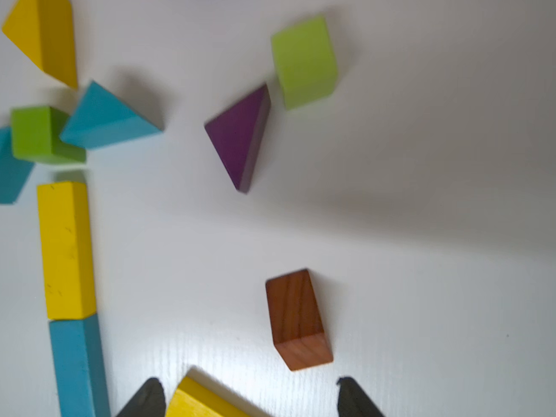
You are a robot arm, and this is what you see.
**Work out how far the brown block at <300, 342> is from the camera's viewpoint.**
around 0.166m

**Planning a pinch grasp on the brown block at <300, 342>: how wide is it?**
around 0.029m

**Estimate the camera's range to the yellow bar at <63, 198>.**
around 0.200m

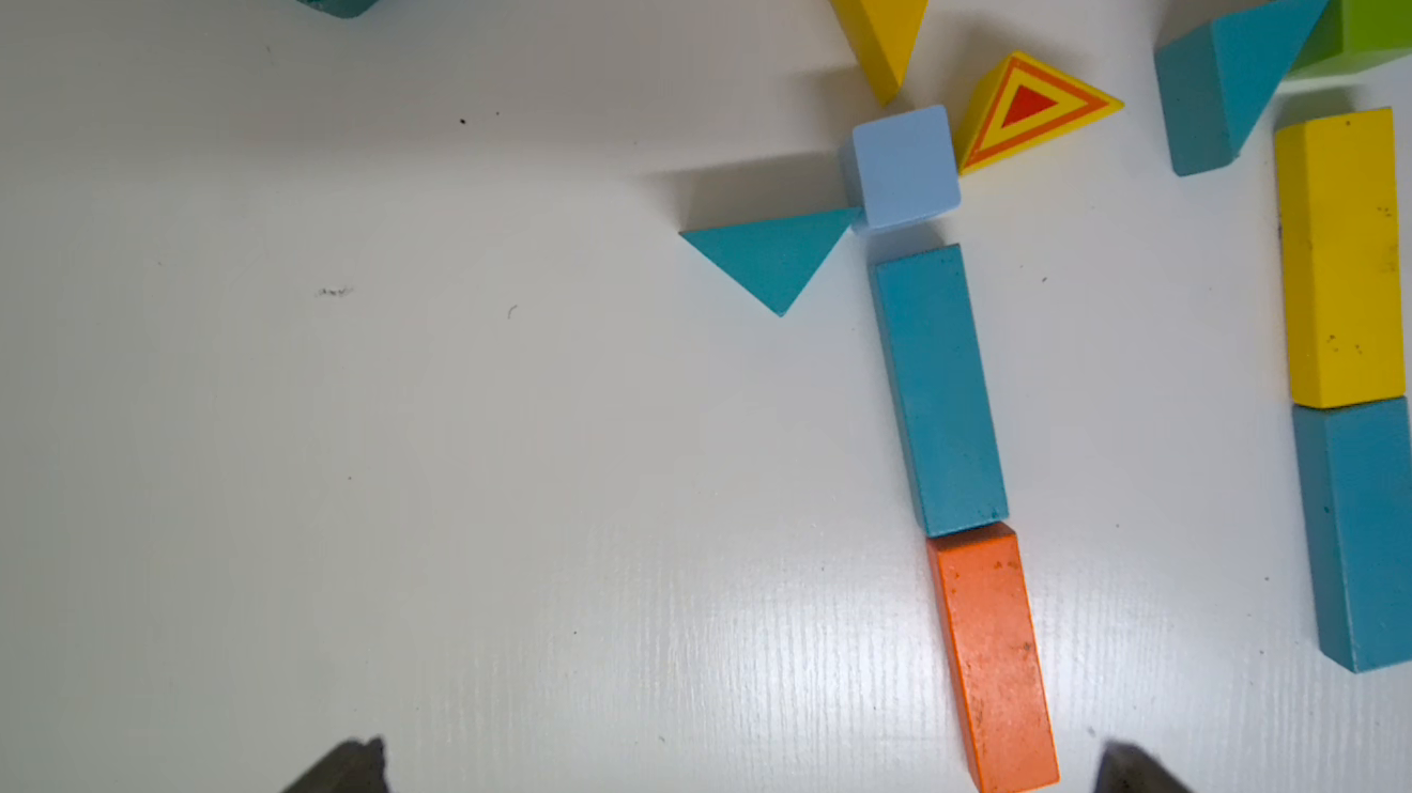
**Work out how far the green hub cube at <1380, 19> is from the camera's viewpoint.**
around 0.216m

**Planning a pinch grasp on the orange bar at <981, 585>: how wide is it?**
around 0.030m

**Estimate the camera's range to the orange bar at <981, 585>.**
around 0.248m

